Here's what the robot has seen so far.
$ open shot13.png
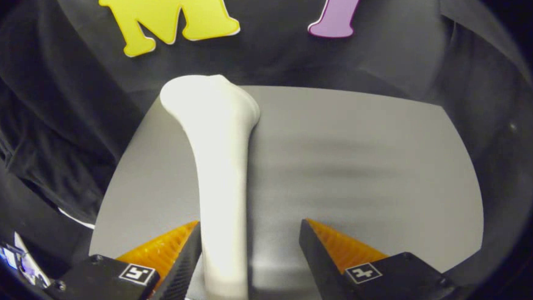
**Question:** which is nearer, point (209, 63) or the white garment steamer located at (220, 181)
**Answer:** the white garment steamer located at (220, 181)

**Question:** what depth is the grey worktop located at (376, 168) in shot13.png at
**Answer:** 20.4 cm

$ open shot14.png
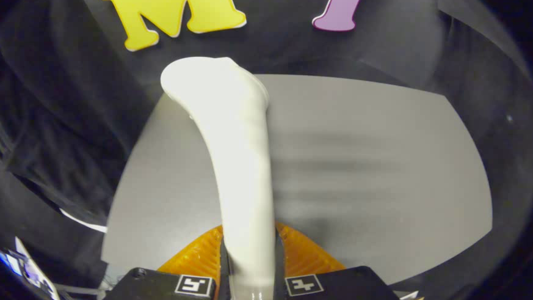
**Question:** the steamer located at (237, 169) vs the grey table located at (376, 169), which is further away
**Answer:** the grey table

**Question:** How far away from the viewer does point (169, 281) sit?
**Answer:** 5.7 cm

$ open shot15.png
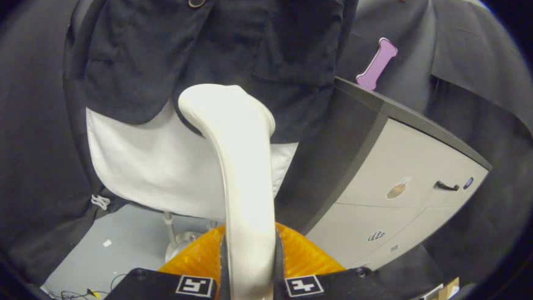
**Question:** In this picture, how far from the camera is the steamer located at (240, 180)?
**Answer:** 11.9 cm

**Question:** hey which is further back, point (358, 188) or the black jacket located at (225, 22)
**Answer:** point (358, 188)

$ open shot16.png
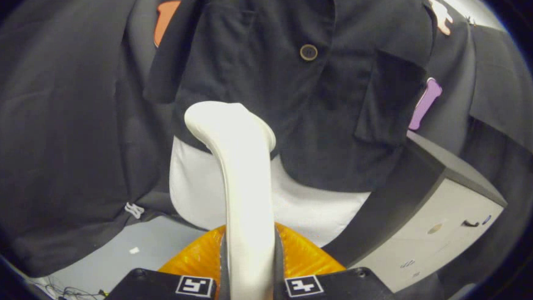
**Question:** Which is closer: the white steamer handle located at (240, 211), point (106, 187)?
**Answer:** the white steamer handle located at (240, 211)

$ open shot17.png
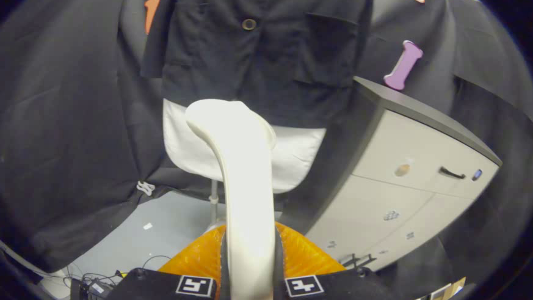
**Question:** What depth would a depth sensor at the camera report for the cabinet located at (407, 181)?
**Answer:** 31.6 cm

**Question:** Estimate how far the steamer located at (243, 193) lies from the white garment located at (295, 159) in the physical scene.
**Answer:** 29.2 cm

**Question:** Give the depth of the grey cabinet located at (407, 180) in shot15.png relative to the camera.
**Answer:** 23.1 cm

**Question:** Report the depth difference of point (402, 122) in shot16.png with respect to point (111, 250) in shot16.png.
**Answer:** -65.3 cm

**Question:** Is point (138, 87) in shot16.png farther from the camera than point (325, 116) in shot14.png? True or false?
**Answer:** true

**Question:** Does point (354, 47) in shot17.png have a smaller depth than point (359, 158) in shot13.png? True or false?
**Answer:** false

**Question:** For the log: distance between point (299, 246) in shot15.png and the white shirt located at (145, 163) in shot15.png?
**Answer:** 24.4 cm

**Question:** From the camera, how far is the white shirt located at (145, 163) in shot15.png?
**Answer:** 24.9 cm

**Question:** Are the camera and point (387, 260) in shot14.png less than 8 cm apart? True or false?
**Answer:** false

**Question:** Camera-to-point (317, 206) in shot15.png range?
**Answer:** 26.8 cm

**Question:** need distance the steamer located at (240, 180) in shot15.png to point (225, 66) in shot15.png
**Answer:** 16.0 cm

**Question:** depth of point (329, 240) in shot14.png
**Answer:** 14.8 cm

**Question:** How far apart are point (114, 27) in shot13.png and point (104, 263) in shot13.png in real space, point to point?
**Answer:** 62.7 cm

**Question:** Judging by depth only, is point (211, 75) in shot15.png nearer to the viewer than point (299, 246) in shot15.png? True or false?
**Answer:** false

